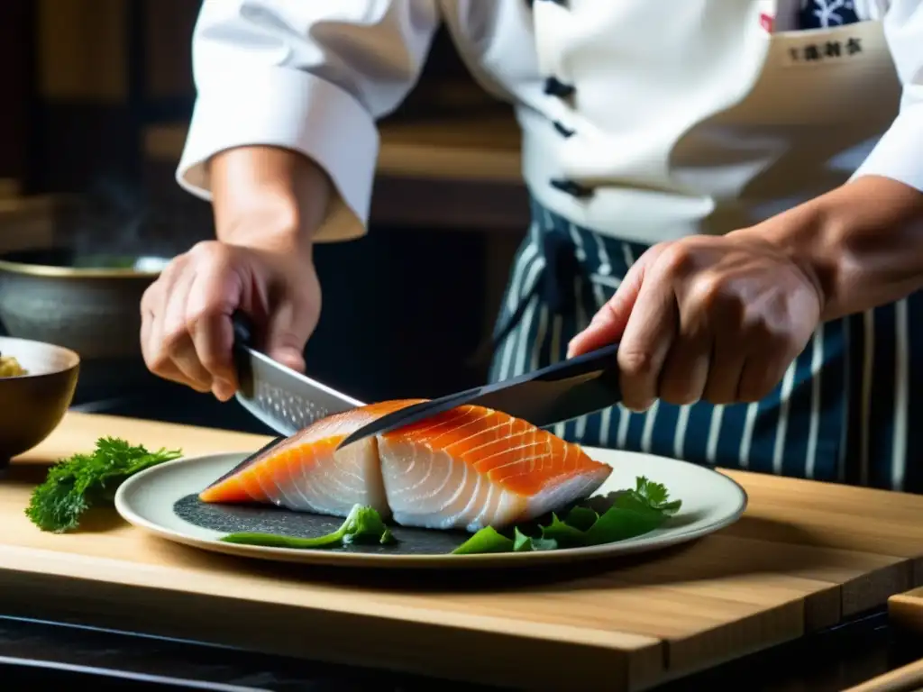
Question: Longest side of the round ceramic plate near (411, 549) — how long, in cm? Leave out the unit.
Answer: 28.1

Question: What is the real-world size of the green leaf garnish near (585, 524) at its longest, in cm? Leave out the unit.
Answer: 10.3

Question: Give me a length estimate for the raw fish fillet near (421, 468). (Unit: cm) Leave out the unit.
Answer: 18.6

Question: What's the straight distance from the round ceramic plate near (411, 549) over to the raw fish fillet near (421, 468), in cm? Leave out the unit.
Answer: 4.7

